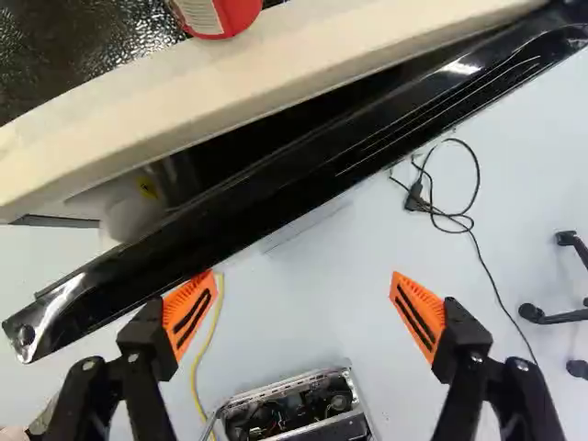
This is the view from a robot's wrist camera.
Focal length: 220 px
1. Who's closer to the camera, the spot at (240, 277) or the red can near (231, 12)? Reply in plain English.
Looking at the spot at (240, 277) and the red can near (231, 12), what sits nearer the lens is the red can near (231, 12).
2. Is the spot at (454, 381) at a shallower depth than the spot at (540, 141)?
Yes.
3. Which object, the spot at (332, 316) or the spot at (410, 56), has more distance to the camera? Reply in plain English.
Of the spot at (332, 316) and the spot at (410, 56), the more distant from the viewpoint is the spot at (332, 316).
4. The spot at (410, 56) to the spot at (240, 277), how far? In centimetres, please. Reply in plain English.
The straight-line distance between the spot at (410, 56) and the spot at (240, 277) is 88.5 cm.
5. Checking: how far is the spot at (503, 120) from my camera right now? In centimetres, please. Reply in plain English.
Looking through the camera, the spot at (503, 120) is about 96.8 cm away.
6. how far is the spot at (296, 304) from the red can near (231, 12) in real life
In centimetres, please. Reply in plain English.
Taking depth into account, the red can near (231, 12) and the spot at (296, 304) are 90.8 cm apart.
